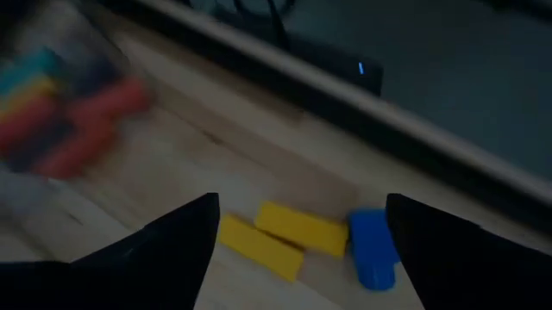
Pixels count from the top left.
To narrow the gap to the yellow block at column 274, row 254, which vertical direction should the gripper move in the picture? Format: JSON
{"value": "down"}
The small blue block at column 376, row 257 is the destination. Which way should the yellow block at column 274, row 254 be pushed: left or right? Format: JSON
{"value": "right"}
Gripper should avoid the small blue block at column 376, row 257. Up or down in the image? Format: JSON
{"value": "up"}
